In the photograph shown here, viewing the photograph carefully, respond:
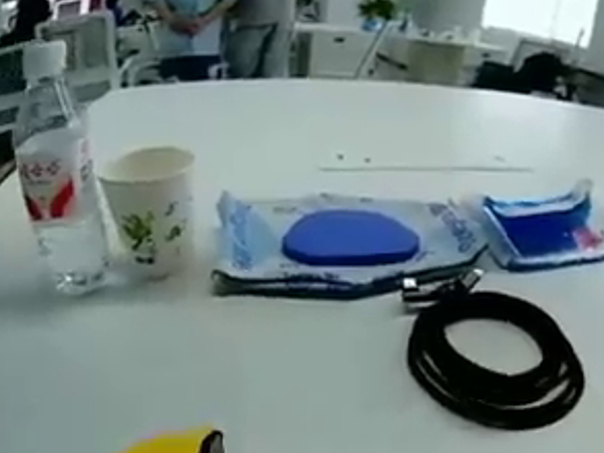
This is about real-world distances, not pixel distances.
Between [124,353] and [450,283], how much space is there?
0.225 meters

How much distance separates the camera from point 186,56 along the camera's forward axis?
2376mm

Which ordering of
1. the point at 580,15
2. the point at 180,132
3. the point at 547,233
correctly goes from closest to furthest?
the point at 547,233 < the point at 180,132 < the point at 580,15

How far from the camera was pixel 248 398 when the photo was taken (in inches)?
8.92

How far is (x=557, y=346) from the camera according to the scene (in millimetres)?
238

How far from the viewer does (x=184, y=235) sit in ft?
1.057

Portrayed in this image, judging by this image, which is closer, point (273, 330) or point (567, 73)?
point (273, 330)

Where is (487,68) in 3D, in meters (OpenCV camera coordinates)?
(1.166, -1.064, 2.559)

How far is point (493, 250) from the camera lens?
1.138ft

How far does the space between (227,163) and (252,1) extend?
225.0 centimetres

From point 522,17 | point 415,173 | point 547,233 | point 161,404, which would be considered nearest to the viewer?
point 161,404

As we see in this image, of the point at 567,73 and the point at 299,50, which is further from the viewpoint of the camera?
the point at 299,50

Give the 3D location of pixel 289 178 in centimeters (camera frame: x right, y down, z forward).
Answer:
(-1.5, -5.4, 49.0)

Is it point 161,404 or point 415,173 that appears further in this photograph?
point 415,173

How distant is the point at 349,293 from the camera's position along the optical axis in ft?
1.005

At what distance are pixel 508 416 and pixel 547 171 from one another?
1.519 ft

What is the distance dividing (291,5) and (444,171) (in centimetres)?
236.4

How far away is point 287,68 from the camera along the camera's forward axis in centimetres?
277.1

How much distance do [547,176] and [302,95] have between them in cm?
51.5

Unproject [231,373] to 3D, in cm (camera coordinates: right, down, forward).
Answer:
(-4.4, 8.3, 24.3)

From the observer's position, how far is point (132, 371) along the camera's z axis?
242mm

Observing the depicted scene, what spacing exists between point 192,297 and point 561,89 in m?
2.908

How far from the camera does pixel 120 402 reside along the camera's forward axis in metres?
0.221
